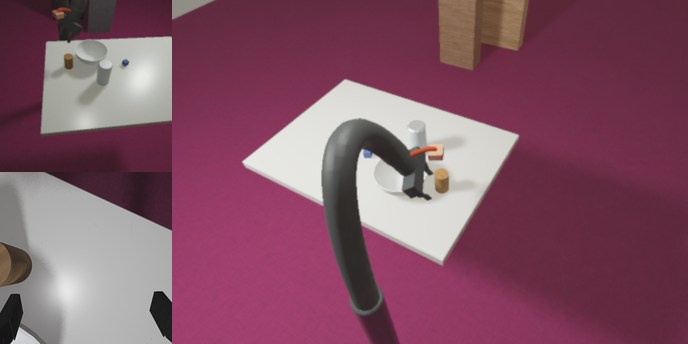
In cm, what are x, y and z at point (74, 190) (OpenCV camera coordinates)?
(-1.6, -9.1, 24.7)

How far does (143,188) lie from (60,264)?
1135mm

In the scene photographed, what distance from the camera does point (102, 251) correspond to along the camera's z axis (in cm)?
24.3

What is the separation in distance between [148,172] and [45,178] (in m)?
1.154

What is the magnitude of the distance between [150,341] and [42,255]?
177mm

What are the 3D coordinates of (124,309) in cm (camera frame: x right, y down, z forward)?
(4.9, 6.6, 23.9)

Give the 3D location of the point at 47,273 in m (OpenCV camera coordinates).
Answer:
(-0.051, 0.020, 0.238)

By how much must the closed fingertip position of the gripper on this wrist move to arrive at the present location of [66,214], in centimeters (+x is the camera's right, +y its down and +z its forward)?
(-2.7, -8.8, 12.2)

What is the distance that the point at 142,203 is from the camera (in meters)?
1.192

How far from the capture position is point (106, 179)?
3.920ft

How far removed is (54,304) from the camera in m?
0.236

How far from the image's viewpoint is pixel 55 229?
242mm

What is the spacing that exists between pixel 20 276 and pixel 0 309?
6.8 centimetres

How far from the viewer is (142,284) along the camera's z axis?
24.2cm

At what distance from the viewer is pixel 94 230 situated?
24.4 cm

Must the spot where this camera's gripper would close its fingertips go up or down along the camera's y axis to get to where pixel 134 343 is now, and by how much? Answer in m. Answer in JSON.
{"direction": "down", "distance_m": 0.079}

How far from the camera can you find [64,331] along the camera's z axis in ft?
0.770

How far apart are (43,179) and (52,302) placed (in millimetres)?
166

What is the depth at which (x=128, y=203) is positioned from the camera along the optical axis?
1.189 metres

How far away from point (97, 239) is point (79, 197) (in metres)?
0.061
